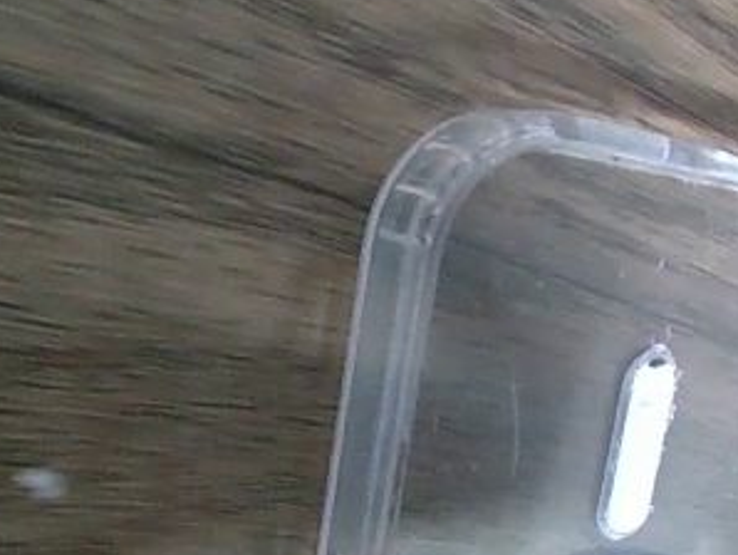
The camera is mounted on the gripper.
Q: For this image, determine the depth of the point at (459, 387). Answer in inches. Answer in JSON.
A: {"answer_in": 3.9}
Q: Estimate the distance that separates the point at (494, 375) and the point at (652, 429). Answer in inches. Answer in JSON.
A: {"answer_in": 0.9}
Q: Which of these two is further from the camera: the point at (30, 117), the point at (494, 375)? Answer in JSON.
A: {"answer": "point at (494, 375)"}
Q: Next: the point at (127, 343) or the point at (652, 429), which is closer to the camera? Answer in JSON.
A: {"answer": "point at (127, 343)"}
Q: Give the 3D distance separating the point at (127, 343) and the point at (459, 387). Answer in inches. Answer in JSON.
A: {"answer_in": 1.3}
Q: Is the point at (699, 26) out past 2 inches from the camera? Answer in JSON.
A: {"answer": true}
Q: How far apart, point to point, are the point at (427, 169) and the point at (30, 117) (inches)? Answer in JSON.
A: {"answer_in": 1.3}
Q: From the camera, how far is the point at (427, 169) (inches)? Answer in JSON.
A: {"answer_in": 3.7}
